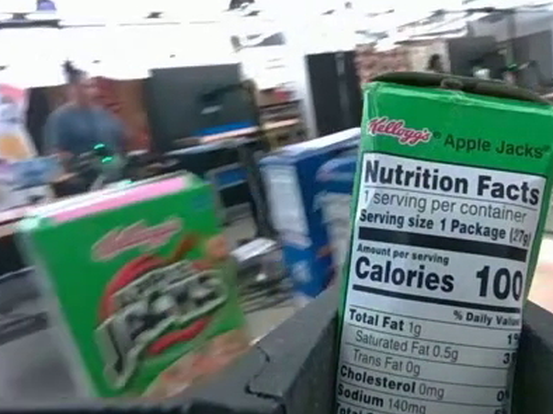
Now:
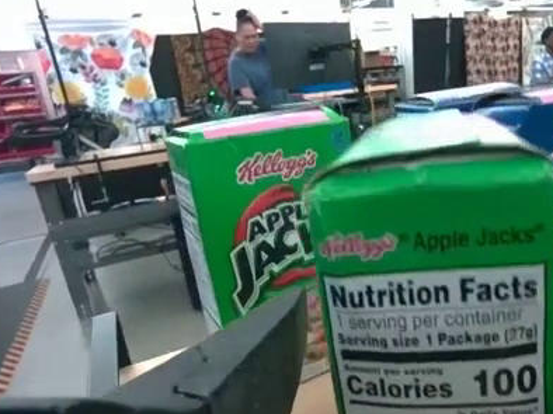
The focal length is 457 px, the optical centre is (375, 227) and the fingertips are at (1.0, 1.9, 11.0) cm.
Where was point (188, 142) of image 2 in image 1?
[38, 226]
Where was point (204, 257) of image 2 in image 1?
[72, 336]
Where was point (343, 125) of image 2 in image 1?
[203, 190]
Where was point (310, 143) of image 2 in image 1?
[172, 210]
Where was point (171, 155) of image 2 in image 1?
[26, 238]
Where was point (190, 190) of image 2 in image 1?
[49, 271]
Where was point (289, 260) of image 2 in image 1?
[164, 324]
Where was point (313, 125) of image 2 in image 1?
[173, 193]
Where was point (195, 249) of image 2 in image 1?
[62, 329]
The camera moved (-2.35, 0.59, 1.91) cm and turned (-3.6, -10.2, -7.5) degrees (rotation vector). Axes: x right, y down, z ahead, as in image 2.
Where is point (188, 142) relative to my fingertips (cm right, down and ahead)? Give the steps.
Same point in image 1: (38, 226)
Lens distortion: small, but the shift is too small to rely on once the turn is undone
Depth ~ 16.9 cm
Right of the camera = (x - centre x) * depth / focal length = (188 - 375) * 16.9 / 457 = -6.9 cm
Down from the camera = (y - centre y) * depth / focal length = (142 - 227) * 16.9 / 457 = -3.1 cm
Offset = (right, down, depth) - fingertips = (-6.9, -3.1, 16.9) - (1.0, 1.9, 11.0) = (-7.9, -5.0, 5.9) cm
Between the fingers? no
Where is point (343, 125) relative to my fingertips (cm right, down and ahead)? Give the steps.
Same point in image 1: (203, 190)
Lens distortion: small
Corrected for the turn = (203, 190) rotated by (3.6, 10.2, 7.5) degrees = (297, 147)
Disparity in x = 297 - 343 = -46 px
Pixels from centre = 297 - 375 = -78 px
Depth = (focal length * move right - pixels from centre * move ahead) / disparity = (457 * (-2.35) - (-78) * 1.91) / (-46) = (-1073.95 - (-148.98)) / (-46) = -924.97 / (-46) = 20.1 cm
Right of the camera = (x - centre x) * depth / focal length = (343 - 375) * 20.1 / 457 = -1.4 cm
Down from the camera = (y - centre y) * depth / focal length = (125 - 227) * 20.1 / 457 = -4.5 cm
Offset = (right, down, depth) - fingertips = (-1.4, -4.5, 20.1) - (1.0, 1.9, 11.0) = (-2.4, -6.4, 9.1) cm
Between the fingers? no
